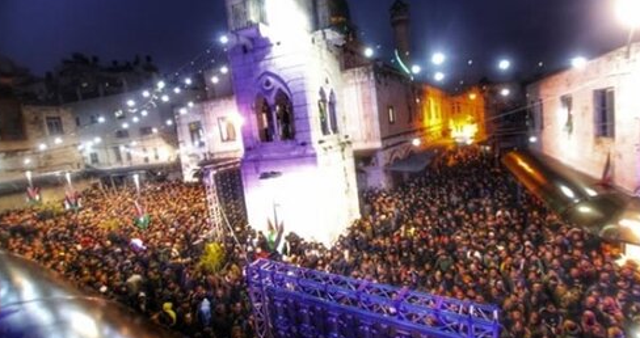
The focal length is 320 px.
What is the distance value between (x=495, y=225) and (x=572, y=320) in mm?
4378

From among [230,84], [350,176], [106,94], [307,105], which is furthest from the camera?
[106,94]

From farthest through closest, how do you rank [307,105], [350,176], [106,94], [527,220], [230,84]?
[106,94], [230,84], [350,176], [307,105], [527,220]

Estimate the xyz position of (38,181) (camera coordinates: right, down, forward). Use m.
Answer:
(-19.66, 0.80, 25.66)

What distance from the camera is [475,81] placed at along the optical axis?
4457cm

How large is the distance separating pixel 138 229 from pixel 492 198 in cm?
1667

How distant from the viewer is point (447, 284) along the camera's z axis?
8.53 metres

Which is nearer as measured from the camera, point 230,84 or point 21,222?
point 21,222

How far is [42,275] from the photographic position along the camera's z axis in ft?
17.2

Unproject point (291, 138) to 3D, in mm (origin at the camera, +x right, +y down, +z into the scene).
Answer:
(-1100, -1362, 14192)

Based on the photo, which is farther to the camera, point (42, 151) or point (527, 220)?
point (42, 151)

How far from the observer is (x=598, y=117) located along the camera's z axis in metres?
9.45

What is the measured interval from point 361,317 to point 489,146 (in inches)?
1067

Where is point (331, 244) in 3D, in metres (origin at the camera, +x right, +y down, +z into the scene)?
(0.59, 3.16, 13.80)

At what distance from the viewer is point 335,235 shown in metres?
14.0

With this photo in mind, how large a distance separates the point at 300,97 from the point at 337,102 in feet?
9.57

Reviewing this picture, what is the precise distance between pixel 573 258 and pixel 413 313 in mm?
5225

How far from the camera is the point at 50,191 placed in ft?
84.7

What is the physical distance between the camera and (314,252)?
12547 millimetres

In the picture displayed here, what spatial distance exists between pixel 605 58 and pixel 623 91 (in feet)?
4.79

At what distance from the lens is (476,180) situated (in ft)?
51.6

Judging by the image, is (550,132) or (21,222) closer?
(550,132)

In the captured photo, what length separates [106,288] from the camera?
10646 millimetres
